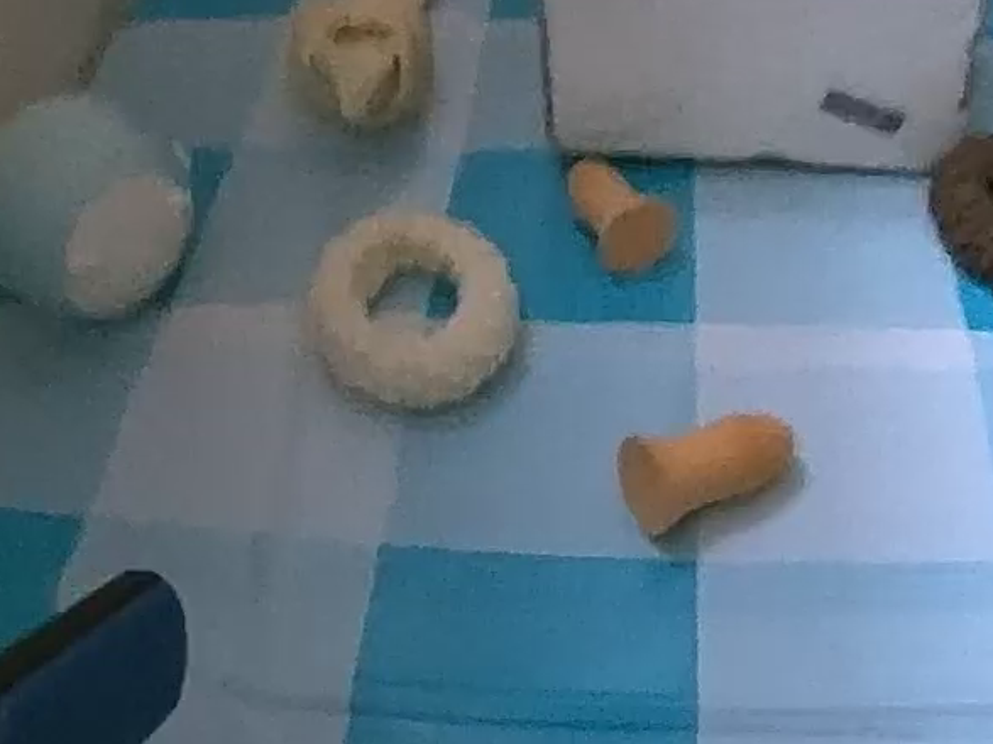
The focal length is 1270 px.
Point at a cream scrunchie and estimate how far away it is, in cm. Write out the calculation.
Pixel: (411, 306)
Edge pixels: (309, 302), (521, 319)
Size in pixels = sqrt((521 - 309)^2 + (319 - 302)^2) = 213 px
Real size ≈ 4.2 cm
Depth = focal length * real size / size in pixels = 1270 * 4.2 / 213 = 25.0 cm
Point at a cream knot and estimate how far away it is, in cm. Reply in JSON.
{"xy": [361, 41], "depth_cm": 28.5}
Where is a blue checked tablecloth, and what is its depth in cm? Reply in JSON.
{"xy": [547, 658], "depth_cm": 20.0}
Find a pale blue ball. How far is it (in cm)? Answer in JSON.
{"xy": [73, 227], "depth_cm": 23.1}
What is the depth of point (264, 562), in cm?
21.3
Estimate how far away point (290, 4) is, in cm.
34.7
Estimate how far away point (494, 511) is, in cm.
22.2
